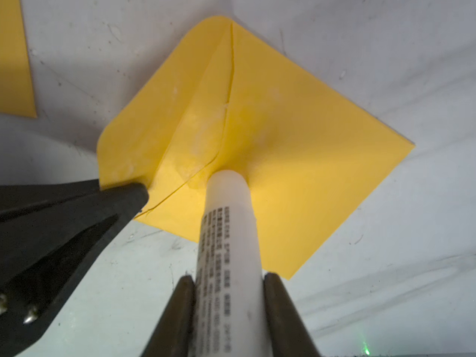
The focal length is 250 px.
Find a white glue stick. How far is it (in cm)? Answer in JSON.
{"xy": [229, 332], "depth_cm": 6.8}
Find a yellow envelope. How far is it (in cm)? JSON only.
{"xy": [229, 108], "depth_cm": 11.8}
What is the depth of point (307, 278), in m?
0.17
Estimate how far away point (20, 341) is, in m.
0.10
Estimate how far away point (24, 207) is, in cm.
9.4
